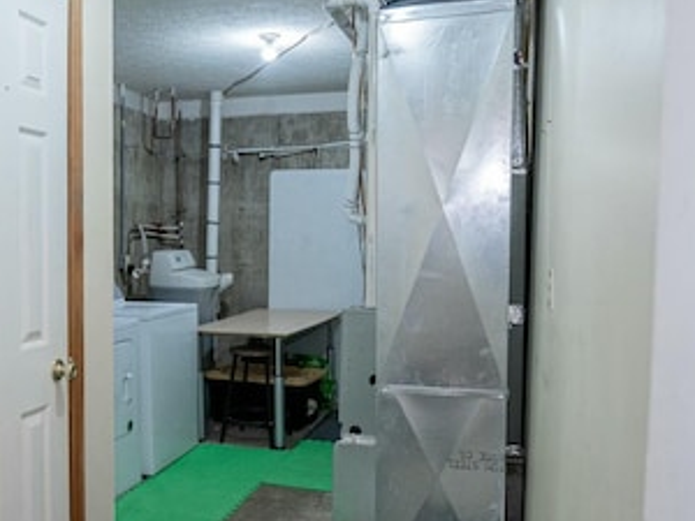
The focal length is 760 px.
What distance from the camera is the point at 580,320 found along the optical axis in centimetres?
158

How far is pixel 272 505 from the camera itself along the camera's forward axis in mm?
3827

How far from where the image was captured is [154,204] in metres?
6.12

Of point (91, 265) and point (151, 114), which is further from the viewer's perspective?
point (151, 114)

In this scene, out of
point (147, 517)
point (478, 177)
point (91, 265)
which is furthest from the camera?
point (147, 517)

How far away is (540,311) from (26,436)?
1.68 metres

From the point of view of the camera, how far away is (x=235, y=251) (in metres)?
6.44

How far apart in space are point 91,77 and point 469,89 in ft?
4.58

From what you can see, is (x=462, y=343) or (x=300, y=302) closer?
(x=462, y=343)

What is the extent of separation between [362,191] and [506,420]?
115cm

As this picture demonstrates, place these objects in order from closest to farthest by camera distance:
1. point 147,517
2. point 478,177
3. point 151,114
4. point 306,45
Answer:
point 478,177 < point 147,517 < point 306,45 < point 151,114

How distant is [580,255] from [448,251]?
137 cm

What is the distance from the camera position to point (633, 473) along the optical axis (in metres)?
0.96

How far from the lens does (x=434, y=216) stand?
3.00 meters

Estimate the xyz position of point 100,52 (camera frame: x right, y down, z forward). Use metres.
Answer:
(-0.84, -0.71, 2.52)

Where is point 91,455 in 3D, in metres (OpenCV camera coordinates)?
(-0.87, 0.66, 2.47)

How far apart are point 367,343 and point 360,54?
1284mm

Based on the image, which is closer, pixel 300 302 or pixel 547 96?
pixel 547 96

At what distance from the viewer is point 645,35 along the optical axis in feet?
3.01

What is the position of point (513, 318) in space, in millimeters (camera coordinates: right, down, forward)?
(630, 230, 3133)

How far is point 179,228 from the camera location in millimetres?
6384

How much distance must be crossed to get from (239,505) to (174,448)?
85 centimetres

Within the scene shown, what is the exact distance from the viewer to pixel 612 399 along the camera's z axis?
1154 mm
